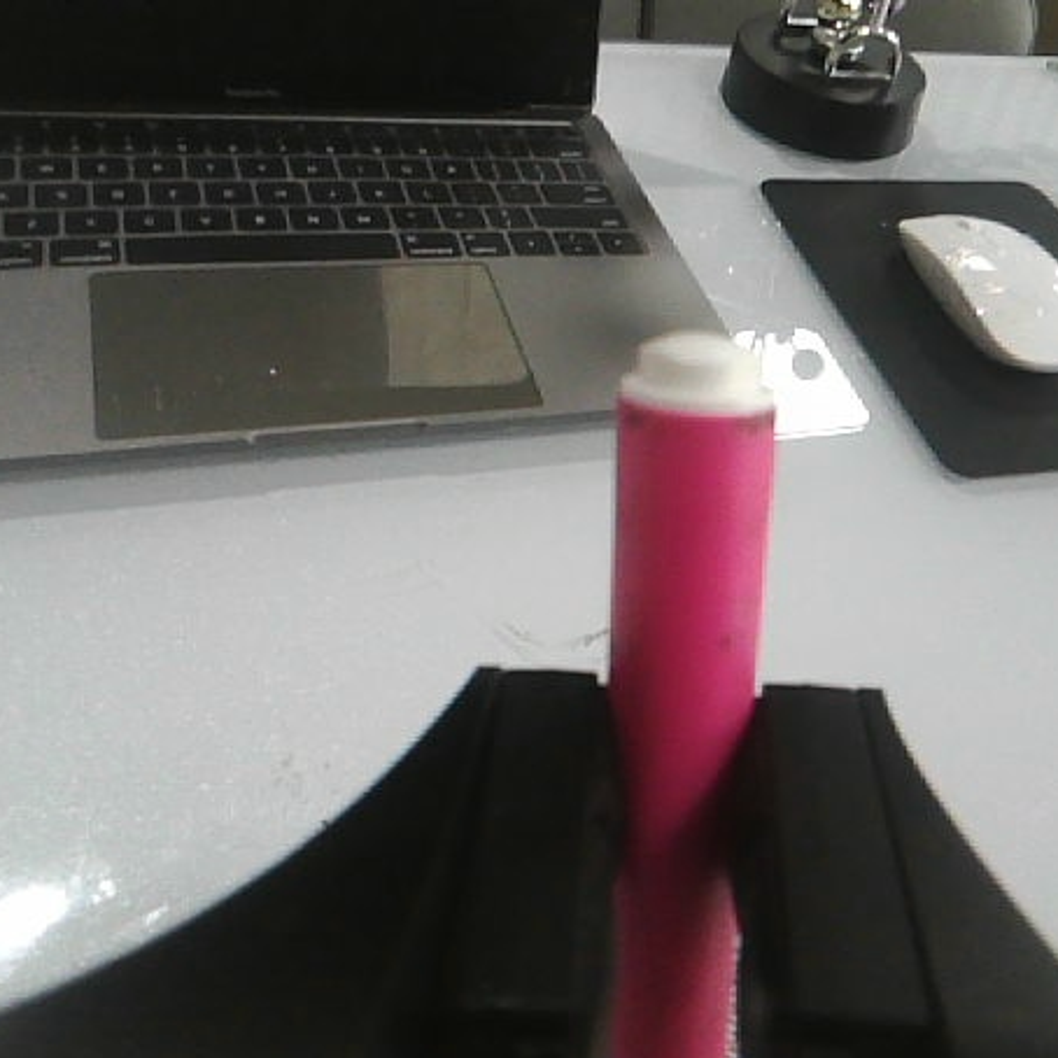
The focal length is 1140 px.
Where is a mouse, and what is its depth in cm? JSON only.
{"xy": [1003, 290], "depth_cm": 47.9}
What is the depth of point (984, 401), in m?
0.456
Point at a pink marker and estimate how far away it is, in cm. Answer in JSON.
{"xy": [693, 406], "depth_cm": 9.4}
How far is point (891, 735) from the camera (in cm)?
10.5
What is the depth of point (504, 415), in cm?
38.2
